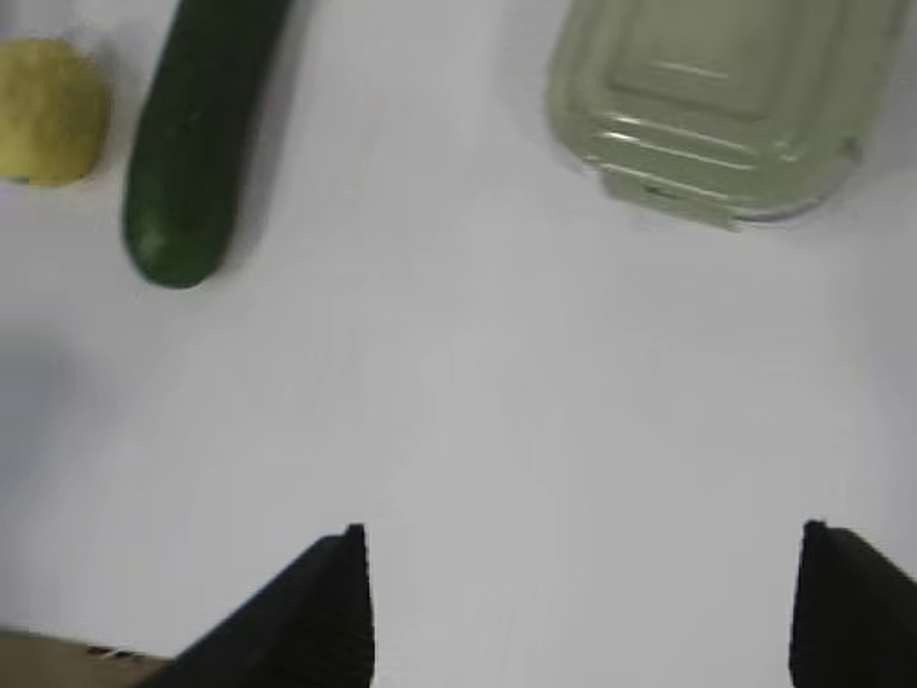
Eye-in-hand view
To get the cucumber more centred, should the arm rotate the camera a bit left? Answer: yes
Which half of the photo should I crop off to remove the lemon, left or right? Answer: left
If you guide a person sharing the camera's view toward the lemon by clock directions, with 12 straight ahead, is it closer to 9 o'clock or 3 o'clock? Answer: 9 o'clock
